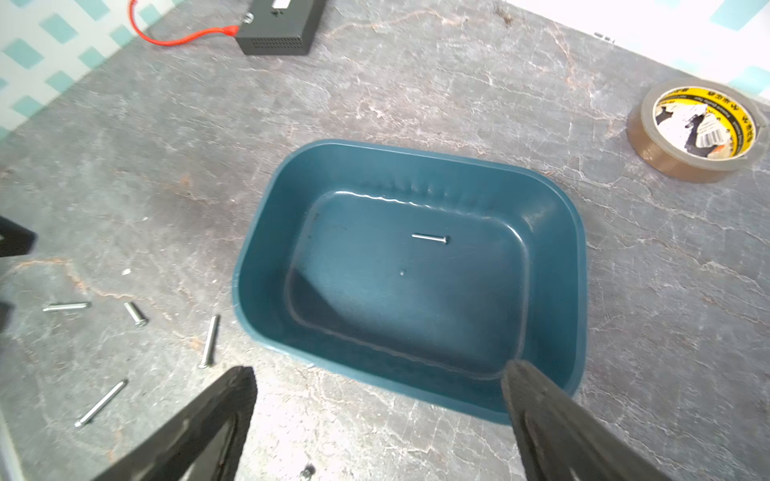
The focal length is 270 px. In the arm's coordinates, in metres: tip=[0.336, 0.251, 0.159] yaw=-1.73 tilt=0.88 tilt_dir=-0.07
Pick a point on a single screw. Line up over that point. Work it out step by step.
Single screw: pixel (433, 238)
Going straight down, the gripper lands at: (393, 373)
Gap right in the image ≈ 0.037 m
Gap up in the image ≈ 0.109 m
Image right, in the arm's axes = (cos(yaw), sin(yaw)) = (cos(-1.73), sin(-1.73)) = (-0.159, -0.987)
Image up, in the arm's axes = (-sin(yaw), cos(yaw)) = (0.987, -0.159)
Move = gap right * image right + gap up * image up = 0.037 * (-0.159, -0.987) + 0.109 * (0.987, -0.159) = (0.102, -0.054) m
Target = tip + move = (0.336, 0.251) + (0.102, -0.054) = (0.438, 0.197) m
Distance to move = sqrt(0.102^2 + (-0.054)^2) = 0.115 m
Lined up before moving (within 0.02 m)? 0.115 >= 0.02, so no
